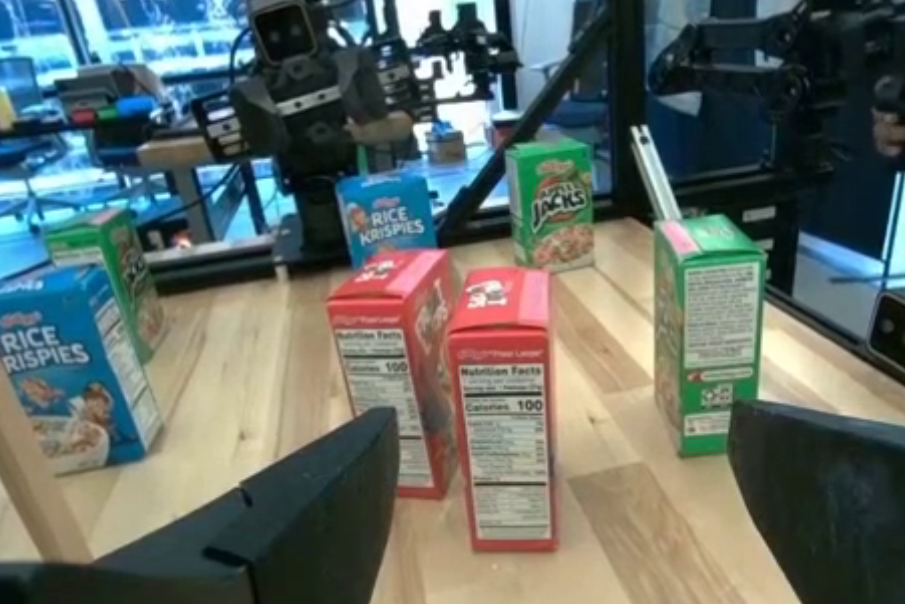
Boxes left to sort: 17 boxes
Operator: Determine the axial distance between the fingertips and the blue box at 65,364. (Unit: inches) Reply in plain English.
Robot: 10.5 inches more.
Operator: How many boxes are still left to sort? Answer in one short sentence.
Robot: There are 17 boxes left to sort.
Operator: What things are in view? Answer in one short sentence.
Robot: There are red, blue and green cereal boxes, a wooden table, black gripper fingers, robot arms and office chairs.
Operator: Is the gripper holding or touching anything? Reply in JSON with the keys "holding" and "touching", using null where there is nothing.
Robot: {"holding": null, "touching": null}
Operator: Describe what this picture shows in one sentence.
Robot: A gripper's two dark fingers reach over a wooden table where small red, blue and green cereal boxes stand, with robot arms and a window in the background.
